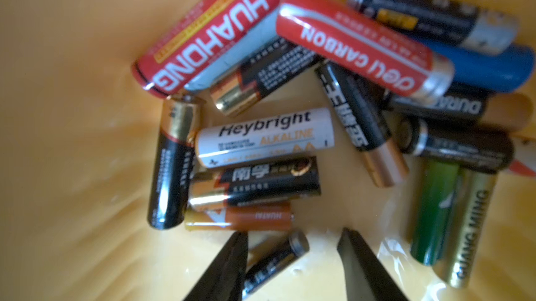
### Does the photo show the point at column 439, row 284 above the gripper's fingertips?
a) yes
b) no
b

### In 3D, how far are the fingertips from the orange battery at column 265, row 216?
23 millimeters

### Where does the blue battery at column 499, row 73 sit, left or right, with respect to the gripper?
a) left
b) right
b

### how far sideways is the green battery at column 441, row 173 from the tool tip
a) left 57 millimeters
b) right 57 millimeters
b

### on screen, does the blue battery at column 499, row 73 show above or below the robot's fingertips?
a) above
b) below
a

